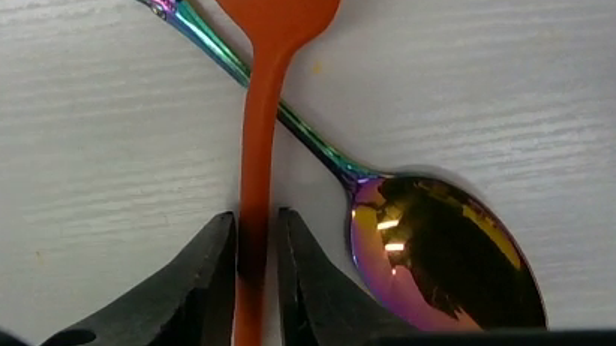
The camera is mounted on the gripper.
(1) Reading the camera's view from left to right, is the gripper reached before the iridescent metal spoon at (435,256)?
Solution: yes
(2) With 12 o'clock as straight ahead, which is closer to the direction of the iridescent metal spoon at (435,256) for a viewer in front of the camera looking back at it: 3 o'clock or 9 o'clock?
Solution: 9 o'clock
